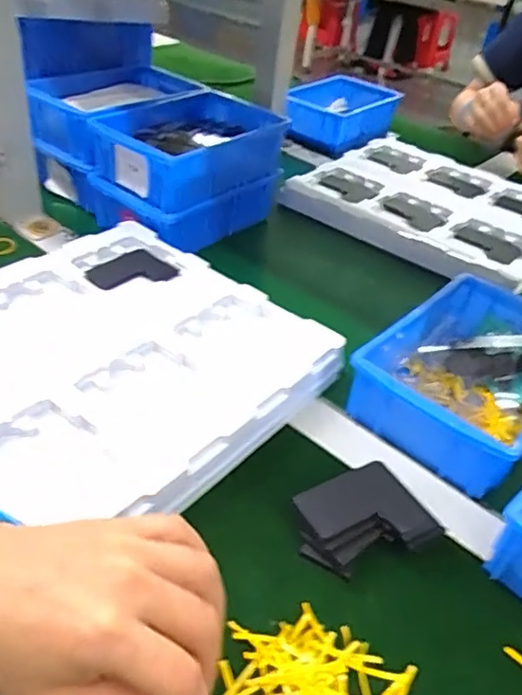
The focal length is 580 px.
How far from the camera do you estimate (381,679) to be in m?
0.328

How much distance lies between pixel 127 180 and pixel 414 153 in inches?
20.01

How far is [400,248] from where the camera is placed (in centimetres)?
69.8

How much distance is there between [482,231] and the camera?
29.39 inches

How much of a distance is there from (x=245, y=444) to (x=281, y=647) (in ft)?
0.463

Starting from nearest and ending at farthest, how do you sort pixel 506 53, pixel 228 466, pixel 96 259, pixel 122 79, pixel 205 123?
1. pixel 228 466
2. pixel 96 259
3. pixel 205 123
4. pixel 122 79
5. pixel 506 53

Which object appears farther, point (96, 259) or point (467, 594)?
point (96, 259)

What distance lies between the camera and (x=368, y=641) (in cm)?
34.3

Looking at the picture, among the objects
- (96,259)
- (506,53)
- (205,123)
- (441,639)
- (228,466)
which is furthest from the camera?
(506,53)

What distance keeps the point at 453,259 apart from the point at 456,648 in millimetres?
445

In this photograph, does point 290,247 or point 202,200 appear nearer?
point 202,200

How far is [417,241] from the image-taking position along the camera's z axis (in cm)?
69.2

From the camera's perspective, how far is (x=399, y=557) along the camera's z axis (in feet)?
1.274

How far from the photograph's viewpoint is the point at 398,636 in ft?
1.149

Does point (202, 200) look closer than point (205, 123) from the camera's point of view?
Yes

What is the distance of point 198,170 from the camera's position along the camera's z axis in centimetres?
57.6

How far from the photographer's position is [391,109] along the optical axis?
997 millimetres

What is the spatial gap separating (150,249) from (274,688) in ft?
1.353

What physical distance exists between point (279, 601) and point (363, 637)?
0.170 feet

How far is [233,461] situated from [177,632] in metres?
0.184

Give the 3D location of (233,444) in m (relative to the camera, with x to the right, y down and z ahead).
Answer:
(-0.020, 0.069, 0.414)

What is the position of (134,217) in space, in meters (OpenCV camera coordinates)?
(-0.136, -0.139, 0.614)

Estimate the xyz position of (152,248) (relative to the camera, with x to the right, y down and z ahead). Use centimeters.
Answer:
(-11.1, -10.1, 58.9)
